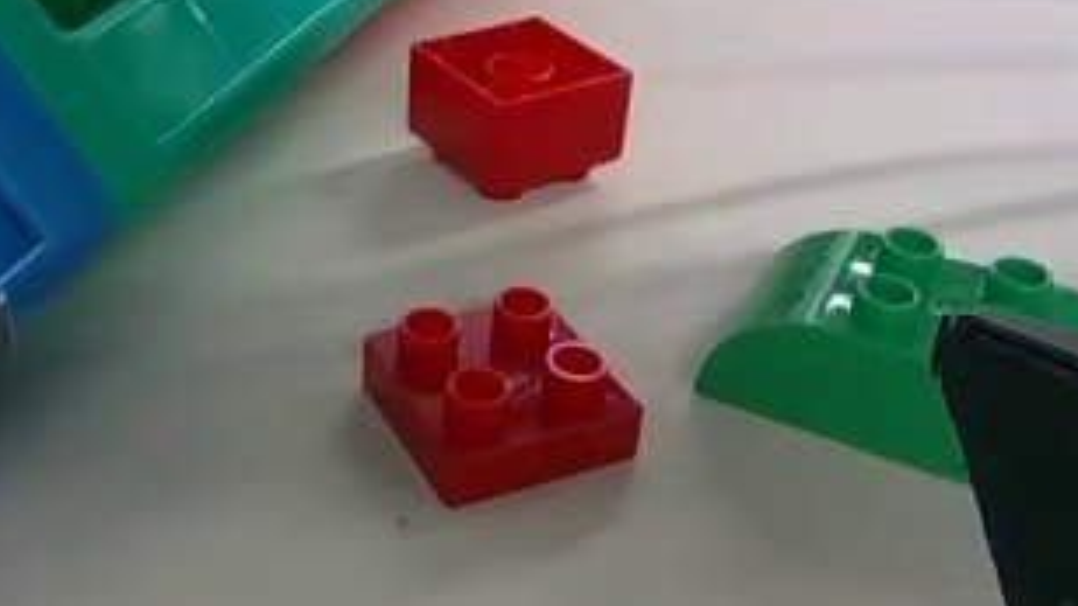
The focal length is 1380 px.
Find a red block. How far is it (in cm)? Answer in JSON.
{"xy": [495, 397], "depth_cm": 18.9}
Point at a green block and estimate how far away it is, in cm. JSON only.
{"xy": [827, 348], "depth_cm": 20.1}
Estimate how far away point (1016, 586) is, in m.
0.092
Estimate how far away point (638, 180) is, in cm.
27.4
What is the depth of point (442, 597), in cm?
17.8
